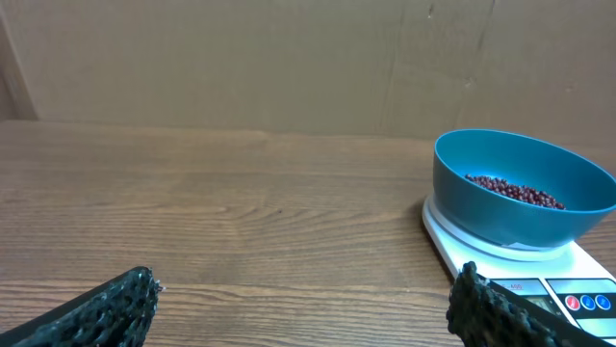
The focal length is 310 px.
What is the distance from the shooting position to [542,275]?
296 millimetres

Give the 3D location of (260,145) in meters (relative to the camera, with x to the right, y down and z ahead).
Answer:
(-0.088, -0.053, 0.559)

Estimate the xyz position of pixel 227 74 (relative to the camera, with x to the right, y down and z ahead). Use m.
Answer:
(-0.148, -0.180, 0.563)

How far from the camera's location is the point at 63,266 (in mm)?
303

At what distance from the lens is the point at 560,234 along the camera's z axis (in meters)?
0.27

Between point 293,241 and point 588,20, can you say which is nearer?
point 293,241

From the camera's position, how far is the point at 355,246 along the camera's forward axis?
1.148ft

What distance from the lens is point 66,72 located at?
55.8cm

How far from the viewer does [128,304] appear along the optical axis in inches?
3.25

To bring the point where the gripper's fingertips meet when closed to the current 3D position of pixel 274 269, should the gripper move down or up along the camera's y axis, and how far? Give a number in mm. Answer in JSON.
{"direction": "down", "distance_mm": 62}

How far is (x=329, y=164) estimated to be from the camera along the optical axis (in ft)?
1.68

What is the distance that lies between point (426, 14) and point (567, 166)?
0.32 m

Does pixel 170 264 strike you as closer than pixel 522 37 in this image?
Yes

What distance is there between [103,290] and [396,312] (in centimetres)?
25.9

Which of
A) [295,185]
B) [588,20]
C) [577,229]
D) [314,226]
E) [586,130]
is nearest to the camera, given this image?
[577,229]

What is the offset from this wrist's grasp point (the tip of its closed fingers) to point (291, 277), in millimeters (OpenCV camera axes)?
(-17, 67, 213)

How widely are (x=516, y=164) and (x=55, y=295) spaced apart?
0.51m

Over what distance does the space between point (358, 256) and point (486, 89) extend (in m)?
0.45

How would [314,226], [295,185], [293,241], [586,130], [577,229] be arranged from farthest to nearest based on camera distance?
[586,130] → [295,185] → [314,226] → [293,241] → [577,229]

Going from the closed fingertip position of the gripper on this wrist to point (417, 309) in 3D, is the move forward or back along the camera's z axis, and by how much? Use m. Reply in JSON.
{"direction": "forward", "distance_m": 0.188}

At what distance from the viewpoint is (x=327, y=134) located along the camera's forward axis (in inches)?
24.19

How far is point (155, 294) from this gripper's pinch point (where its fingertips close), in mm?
47

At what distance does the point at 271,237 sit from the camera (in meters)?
0.35

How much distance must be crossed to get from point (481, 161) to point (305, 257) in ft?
0.85

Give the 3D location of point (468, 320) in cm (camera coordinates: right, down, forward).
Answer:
(4.6, 4.3, 9.0)

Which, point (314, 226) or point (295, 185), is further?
point (295, 185)
